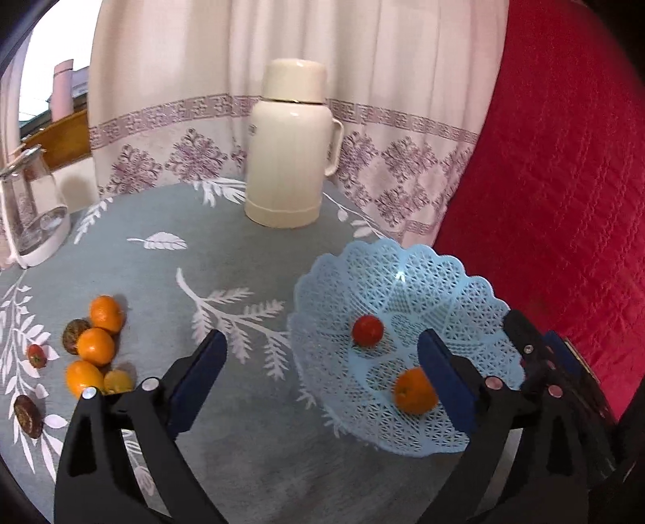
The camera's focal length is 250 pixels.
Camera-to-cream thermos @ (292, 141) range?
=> From the viewpoint of this photo, the cream thermos @ (292, 141) is 29.4 cm away.
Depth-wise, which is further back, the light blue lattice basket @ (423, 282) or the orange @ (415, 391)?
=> Out of the light blue lattice basket @ (423, 282) and the orange @ (415, 391), the one further from the camera is the light blue lattice basket.
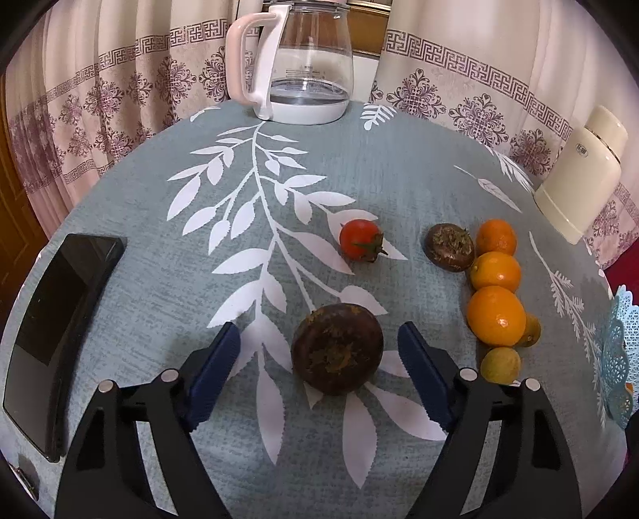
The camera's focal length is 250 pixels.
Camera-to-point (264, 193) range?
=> From the viewpoint of this photo, point (264, 193) is 18.8 cm away.
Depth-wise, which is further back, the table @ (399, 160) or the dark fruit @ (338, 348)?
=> Out of the table @ (399, 160) and the dark fruit @ (338, 348), the one further from the camera is the table.
